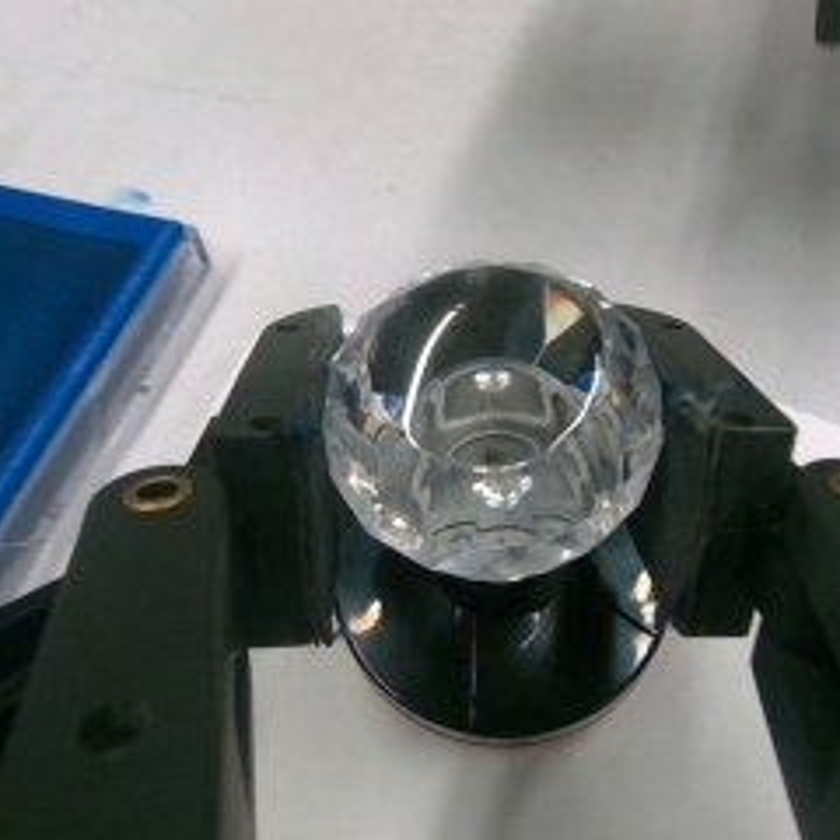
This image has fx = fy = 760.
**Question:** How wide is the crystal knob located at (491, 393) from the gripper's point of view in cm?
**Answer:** 3.8

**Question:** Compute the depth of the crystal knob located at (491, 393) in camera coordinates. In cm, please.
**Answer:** 9.0

